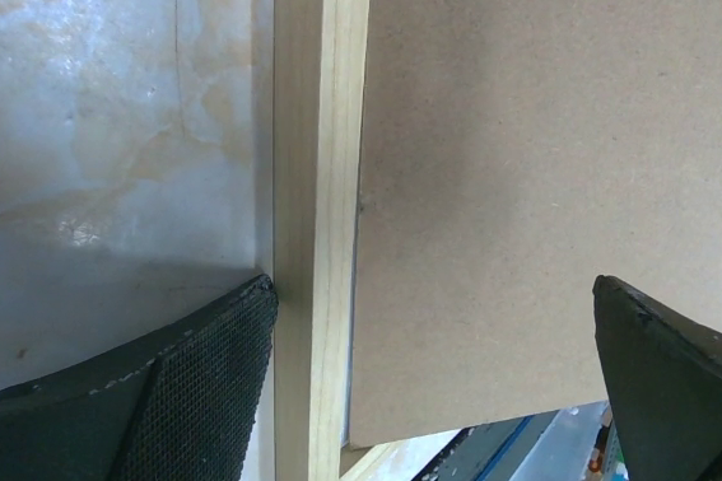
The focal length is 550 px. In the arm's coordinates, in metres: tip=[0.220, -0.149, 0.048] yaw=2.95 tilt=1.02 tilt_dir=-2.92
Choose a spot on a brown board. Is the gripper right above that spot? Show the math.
Brown board: at (665, 84)
Spot straight below the gripper: (366, 263)
Error right in the picture: about 0.095 m
Error up in the picture: about 0.039 m
Picture right, in the arm's axes = (cos(yaw), sin(yaw)) = (cos(2.95), sin(2.95)) = (-0.982, 0.190)
Picture up, in the arm's axes = (-sin(yaw), cos(yaw)) = (-0.190, -0.982)
Move = error right * picture right + error up * picture up = 0.095 * (-0.982, 0.190) + 0.039 * (-0.190, -0.982) = (-0.101, -0.020) m
Goal = tip + move = (0.220, -0.149) + (-0.101, -0.020) = (0.119, -0.169) m
Distance to move = sqrt((-0.101)^2 + (-0.020)^2) = 0.103 m
Lined up (within 0.02 m)? 0.103 >= 0.02, so no
